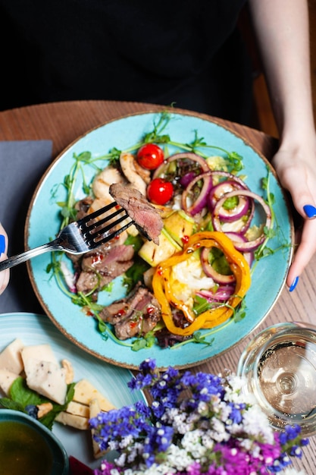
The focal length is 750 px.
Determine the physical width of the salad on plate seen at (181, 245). About 22 cm.
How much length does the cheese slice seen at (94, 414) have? About 6 cm.
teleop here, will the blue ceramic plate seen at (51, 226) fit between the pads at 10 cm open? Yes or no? No.
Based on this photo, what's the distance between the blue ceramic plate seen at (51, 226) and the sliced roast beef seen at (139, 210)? About 12 cm.
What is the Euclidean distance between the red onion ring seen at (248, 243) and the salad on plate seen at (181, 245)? About 7 cm.
